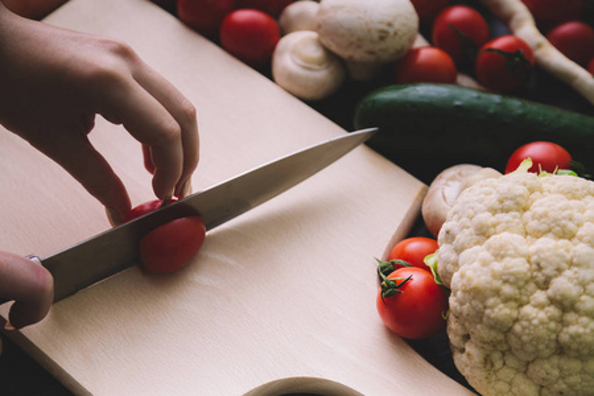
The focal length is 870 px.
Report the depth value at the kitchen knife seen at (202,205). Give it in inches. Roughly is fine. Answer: 19 inches.
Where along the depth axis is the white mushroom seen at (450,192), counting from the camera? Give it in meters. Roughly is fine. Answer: 0.50 meters.
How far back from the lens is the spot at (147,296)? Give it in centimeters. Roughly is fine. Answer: 48 centimeters.
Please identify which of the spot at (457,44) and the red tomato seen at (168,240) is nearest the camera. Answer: The red tomato seen at (168,240).
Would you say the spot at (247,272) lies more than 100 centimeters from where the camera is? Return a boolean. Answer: False
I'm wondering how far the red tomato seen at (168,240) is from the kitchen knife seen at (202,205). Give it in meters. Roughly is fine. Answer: 0.03 meters.
